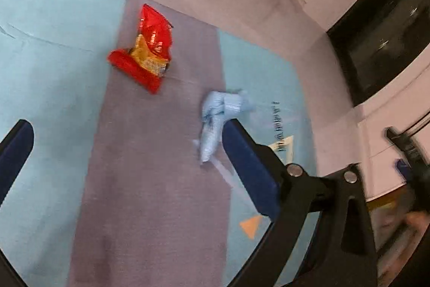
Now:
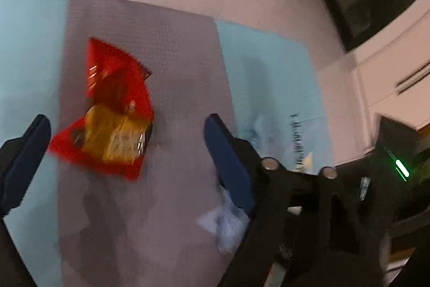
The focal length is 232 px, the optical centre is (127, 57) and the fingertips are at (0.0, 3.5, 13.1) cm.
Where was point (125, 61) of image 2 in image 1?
[159, 21]
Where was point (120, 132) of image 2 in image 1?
[151, 59]
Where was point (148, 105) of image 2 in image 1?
[168, 53]
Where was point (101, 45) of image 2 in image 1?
[148, 8]
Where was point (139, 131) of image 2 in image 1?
[162, 63]
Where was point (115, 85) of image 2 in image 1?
[152, 33]
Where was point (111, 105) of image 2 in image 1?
[148, 43]
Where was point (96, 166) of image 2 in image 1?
[133, 75]
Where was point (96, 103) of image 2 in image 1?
[141, 34]
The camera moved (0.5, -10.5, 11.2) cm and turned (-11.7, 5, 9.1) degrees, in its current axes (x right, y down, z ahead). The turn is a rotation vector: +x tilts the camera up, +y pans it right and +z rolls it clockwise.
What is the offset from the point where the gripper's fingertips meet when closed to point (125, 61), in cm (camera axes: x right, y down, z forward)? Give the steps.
Match in image 1: (159, 21)
Lens distortion: small
Without the rotation = (159, 21) rotated by (11.7, -5, -9.1) degrees = (130, -33)
Parallax in y = -33 - 61 = -94 px
Pixels from centre = -33 - 57 = -90 px
Depth = (focal length * move down - pixels from centre * move ahead) / parallax = (232 * (-10.5) - (-90) * 11.2) / (-94) = (-2436 - (-1008)) / (-94) = -1428 / (-94) = 15.2 cm
Right of the camera = (x - centre x) * depth / focal length = (125 - 127) * 15.2 / 232 = -0.1 cm
Down from the camera = (y - centre y) * depth / focal length = (61 - 57) * 15.2 / 232 = 0.3 cm
Offset = (right, down, depth) - fingertips = (-0.1, 0.3, 15.2) - (0.0, 3.5, 13.1) = (-0.1, -3.2, 2.1) cm
Between the fingers? no
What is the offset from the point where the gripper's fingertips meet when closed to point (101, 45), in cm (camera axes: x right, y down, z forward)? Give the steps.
Match in image 1: (148, 8)
Lens distortion: small
Without the rotation = (148, 8) rotated by (11.7, -5, -9.1) degrees = (116, -45)
Parallax in y = -45 - 45 = -90 px
Pixels from centre = -45 - 57 = -102 px
Depth = (focal length * move down - pixels from centre * move ahead) / parallax = (232 * (-10.5) - (-102) * 11.2) / (-90) = (-2436 - (-1142.4)) / (-90) = -1293.6 / (-90) = 14.4 cm
Right of the camera = (x - centre x) * depth / focal length = (101 - 127) * 14.4 / 232 = -1.6 cm
Down from the camera = (y - centre y) * depth / focal length = (45 - 57) * 14.4 / 232 = -0.7 cm
Offset = (right, down, depth) - fingertips = (-1.6, -0.7, 14.4) - (0.0, 3.5, 13.1) = (-1.6, -4.2, 1.3) cm
Between the fingers? no
